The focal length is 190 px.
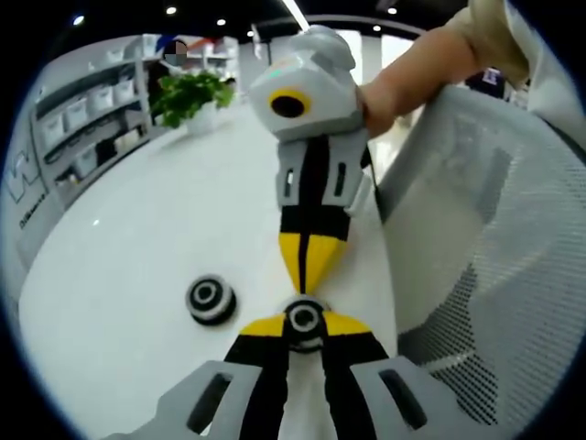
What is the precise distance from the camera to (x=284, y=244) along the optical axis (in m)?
0.151

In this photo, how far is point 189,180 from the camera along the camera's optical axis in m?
0.343

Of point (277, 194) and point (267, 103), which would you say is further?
point (277, 194)

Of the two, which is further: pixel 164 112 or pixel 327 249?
pixel 164 112

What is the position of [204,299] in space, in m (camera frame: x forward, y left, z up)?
(0.134, 0.077, -0.059)

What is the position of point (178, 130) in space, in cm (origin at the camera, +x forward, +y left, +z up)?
(93.5, 76.3, 58.9)

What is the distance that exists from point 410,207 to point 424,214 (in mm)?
27

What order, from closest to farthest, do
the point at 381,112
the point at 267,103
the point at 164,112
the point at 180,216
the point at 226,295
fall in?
the point at 267,103 → the point at 226,295 → the point at 381,112 → the point at 180,216 → the point at 164,112

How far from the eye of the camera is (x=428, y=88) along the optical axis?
15.6 cm

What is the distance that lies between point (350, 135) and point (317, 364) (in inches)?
6.72

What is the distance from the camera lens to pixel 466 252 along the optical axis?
0.133 metres

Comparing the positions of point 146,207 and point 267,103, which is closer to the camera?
point 267,103

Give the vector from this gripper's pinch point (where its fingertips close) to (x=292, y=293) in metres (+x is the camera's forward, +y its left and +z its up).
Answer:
(0.044, 0.010, 0.000)

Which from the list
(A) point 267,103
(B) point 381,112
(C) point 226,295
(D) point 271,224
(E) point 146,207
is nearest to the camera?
(A) point 267,103

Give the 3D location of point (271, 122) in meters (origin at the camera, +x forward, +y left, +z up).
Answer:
(0.130, 0.022, 0.077)

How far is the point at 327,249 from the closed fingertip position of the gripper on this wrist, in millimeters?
47

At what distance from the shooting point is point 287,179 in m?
0.162

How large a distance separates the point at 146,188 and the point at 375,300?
19.49 inches

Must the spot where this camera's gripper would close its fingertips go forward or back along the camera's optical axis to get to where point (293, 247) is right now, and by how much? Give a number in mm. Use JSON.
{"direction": "forward", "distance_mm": 31}

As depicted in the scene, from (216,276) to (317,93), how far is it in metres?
0.161

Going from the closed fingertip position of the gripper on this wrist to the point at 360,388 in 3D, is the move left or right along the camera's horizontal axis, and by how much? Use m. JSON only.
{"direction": "right", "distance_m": 0.016}

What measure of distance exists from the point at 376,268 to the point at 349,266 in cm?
2.7

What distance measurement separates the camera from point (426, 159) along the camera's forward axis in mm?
201

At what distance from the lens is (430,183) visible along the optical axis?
19.3cm

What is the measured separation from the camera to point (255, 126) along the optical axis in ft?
2.140

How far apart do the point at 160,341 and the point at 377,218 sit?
27.0 centimetres

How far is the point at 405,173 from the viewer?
23.3 centimetres
